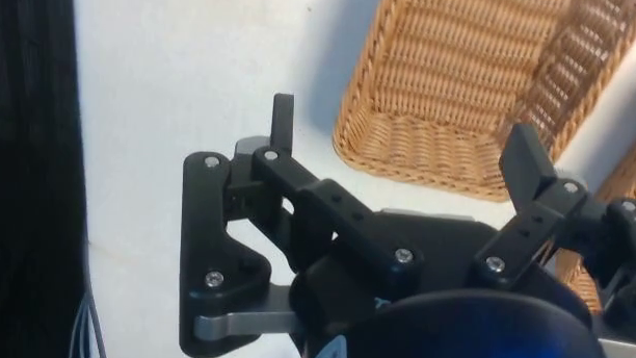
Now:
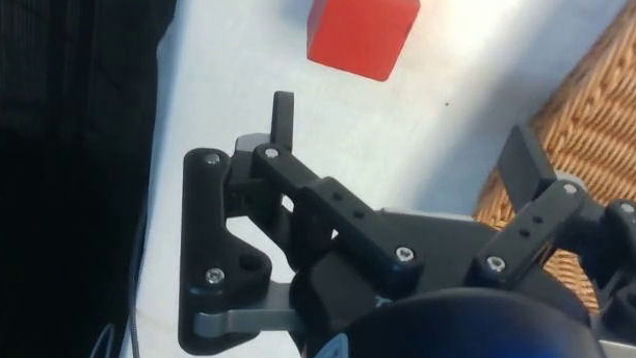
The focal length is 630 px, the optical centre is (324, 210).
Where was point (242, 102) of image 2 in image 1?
[136, 26]
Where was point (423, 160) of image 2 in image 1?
[303, 65]
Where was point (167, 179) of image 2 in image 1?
[86, 108]
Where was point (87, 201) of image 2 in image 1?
[63, 197]
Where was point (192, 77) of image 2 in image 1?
[89, 8]
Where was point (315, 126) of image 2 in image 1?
[203, 42]
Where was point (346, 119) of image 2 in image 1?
[228, 32]
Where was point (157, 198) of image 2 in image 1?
[81, 127]
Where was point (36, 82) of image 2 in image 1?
[0, 86]
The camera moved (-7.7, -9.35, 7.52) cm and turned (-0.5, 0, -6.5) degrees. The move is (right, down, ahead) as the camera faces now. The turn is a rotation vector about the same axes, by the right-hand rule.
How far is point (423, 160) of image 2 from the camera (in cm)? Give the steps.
Match in image 1: (303, 65)
Lens distortion: small
Corrected for the turn = (303, 65) rotated by (0.5, 0, 6.5) degrees = (320, 58)
Parallax in x = 320 - 423 = -103 px
Pixels from centre = 320 - 324 = -4 px
Depth = (focal length · move right - pixels from centre · move ahead) / parallax = (630 · (-7.7) - (-4) · 7.52) / (-103) = (-4851 - (-30.08)) / (-103) = -4820.92 / (-103) = 46.8 cm
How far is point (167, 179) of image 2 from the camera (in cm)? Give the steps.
Match in image 1: (86, 108)
Lens distortion: small
Corrected for the turn = (86, 108) rotated by (0.5, 0, 6.5) degrees = (99, 76)
Parallax in y = 76 - 179 = -103 px
Pixels from centre = 76 - 210 = -134 px
Depth = (focal length · move down - pixels from centre · move ahead) / parallax = (630 · (-9.35) - (-134) · 7.52) / (-103) = (-5890.5 - (-1007.68)) / (-103) = -4882.82 / (-103) = 47.4 cm
